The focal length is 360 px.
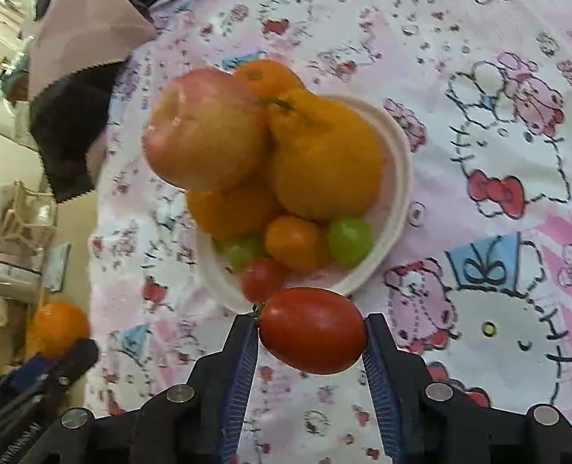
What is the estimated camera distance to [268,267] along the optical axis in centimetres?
25.3

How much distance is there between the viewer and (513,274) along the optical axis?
0.187 meters

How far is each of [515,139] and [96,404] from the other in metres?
0.488

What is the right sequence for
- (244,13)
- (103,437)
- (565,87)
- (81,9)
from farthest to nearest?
(81,9) > (244,13) > (565,87) > (103,437)

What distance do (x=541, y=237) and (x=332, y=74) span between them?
0.240m

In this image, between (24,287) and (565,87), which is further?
(24,287)

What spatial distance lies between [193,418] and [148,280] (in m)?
0.326

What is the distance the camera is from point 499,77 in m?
0.230

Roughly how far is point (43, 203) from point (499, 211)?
2.427 meters

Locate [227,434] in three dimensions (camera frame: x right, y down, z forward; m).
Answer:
(-0.013, 0.043, 0.068)

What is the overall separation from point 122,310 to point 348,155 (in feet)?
1.001

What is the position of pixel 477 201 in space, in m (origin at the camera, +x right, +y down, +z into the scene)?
(0.129, -0.021, 0.221)

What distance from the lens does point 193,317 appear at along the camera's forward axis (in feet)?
1.016

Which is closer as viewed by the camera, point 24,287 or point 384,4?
point 384,4

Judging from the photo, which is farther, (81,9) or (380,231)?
(81,9)

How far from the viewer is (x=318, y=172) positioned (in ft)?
0.724

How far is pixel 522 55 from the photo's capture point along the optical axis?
0.716ft

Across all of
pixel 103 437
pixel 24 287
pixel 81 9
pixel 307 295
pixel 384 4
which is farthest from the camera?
pixel 24 287

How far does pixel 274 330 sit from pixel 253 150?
132 millimetres

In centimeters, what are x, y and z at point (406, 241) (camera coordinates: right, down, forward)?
(8.1, 0.6, 23.8)

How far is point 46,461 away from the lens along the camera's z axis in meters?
0.049

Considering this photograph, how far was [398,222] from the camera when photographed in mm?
224

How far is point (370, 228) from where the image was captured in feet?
0.777
